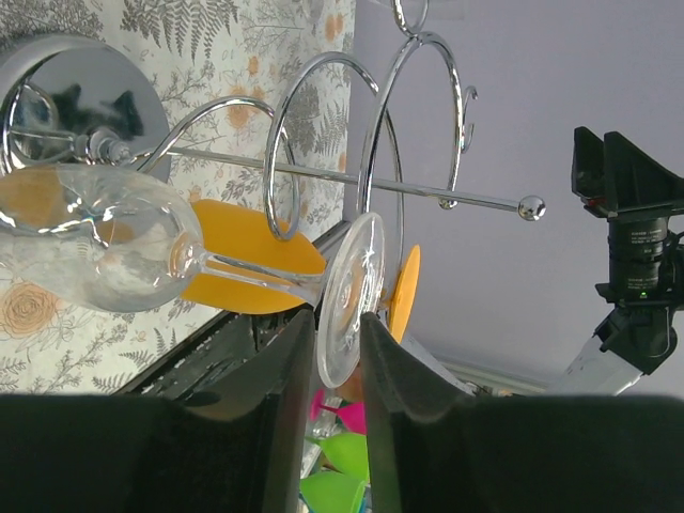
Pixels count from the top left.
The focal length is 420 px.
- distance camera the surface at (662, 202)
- 16.6 in
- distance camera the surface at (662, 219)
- 17.7 in
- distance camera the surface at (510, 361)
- 36.4 in
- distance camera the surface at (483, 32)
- 28.3 in
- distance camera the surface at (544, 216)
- 31.2 in
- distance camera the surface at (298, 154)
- 24.9 in
